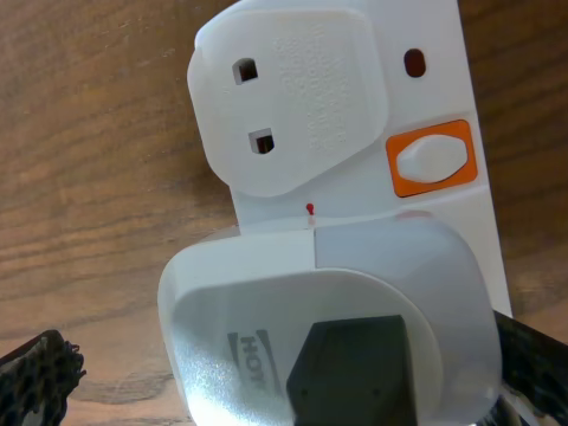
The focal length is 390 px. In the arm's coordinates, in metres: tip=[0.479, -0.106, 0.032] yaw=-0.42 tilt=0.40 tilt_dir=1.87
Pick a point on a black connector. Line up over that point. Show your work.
Black connector: at (349, 382)
Where the gripper would land: (246, 351)
Error right in the image ≈ 0.025 m
Error up in the image ≈ 0.019 m (measured parallel to the ground, though from here the point appears below the landing spot)
Image right, in the arm's axes = (cos(yaw), sin(yaw)) = (cos(-0.42), sin(-0.42)) = (0.913, -0.408)
Image up, in the arm's axes = (-sin(yaw), cos(yaw)) = (0.408, 0.913)
Move = error right × image right + error up × image up = 0.025 × (0.913, -0.408) + 0.019 × (0.408, 0.913) = (0.031, 0.007) m
Goal = tip + move = (0.479, -0.106) + (0.031, 0.007) = (0.510, -0.099) m
Distance to move = √(0.031² + 0.007²) = 0.032 m
Already lined up (within 0.02 m)? 0.032 ≥ 0.02, so no
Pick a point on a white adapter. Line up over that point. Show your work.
White adapter: at (330, 84)
Where the gripper would land: (246, 351)
Error right in the image ≈ 0.017 m
Error up in the image ≈ 0.066 m
Image right, in the arm's axes = (cos(yaw), sin(yaw)) = (cos(-0.42), sin(-0.42)) = (0.913, -0.408)
Image up, in the arm's axes = (-sin(yaw), cos(yaw)) = (0.408, 0.913)
Move = error right × image right + error up × image up = 0.017 × (0.913, -0.408) + 0.066 × (0.408, 0.913) = (0.042, 0.053) m
Goal = tip + move = (0.479, -0.106) + (0.042, 0.053) = (0.521, -0.053) m
Distance to move = √(0.042² + 0.053²) = 0.068 m
Already lined up (within 0.02 m)? 0.068 ≥ 0.02, so no
